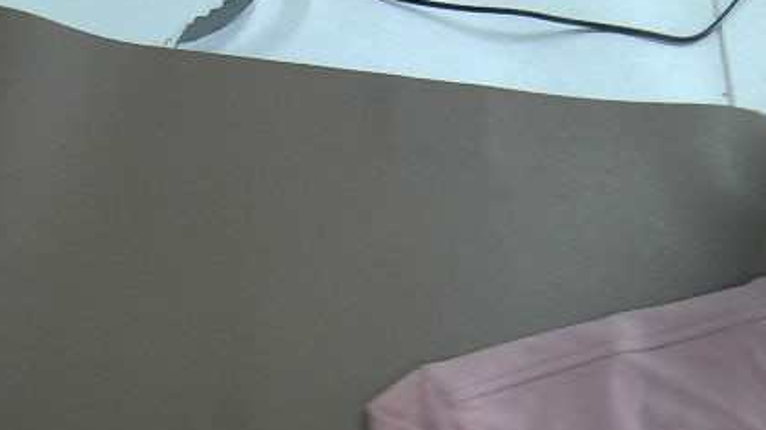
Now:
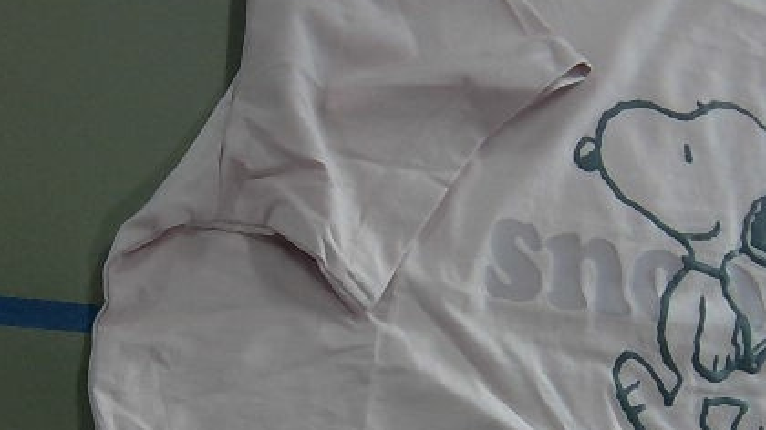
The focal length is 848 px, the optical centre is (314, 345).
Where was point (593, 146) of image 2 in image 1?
out of view
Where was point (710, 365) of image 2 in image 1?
out of view
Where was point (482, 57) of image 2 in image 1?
out of view
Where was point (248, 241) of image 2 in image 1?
out of view
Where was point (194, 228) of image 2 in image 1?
out of view
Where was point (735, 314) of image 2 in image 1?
out of view
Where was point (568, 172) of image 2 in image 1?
out of view
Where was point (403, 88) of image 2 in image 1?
out of view
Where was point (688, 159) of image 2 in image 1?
out of view
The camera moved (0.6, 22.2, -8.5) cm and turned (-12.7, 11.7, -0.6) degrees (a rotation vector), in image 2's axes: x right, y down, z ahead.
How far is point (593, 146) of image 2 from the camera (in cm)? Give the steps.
In image 1: out of view, so can't triangulate
Depth by eye ≈ 37.1 cm
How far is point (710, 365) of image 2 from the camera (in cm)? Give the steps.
In image 1: out of view, so can't triangulate
Depth by eye ≈ 36.4 cm
